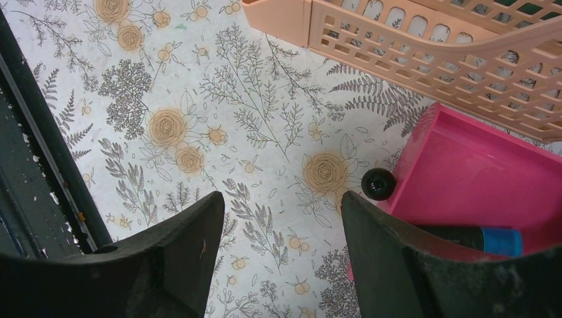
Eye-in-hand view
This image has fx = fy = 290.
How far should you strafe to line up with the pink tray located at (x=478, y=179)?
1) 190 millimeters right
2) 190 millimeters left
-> 1
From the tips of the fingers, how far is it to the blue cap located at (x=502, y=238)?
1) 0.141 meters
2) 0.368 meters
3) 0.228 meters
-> 3
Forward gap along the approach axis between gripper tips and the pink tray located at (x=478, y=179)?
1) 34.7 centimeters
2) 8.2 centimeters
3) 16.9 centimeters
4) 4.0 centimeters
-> 2
